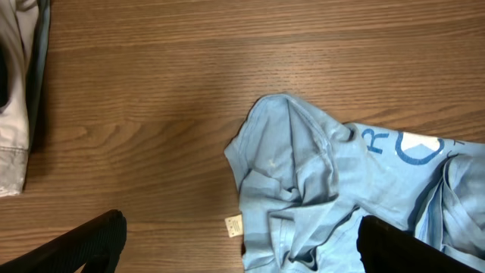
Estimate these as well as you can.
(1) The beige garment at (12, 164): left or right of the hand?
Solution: Left
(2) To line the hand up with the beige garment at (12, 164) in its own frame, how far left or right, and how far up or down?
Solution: Left by 220 millimetres and down by 53 millimetres
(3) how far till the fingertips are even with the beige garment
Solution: 126 millimetres
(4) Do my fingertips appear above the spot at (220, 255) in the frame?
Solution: Yes
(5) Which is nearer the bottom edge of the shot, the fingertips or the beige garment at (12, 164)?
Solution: The fingertips
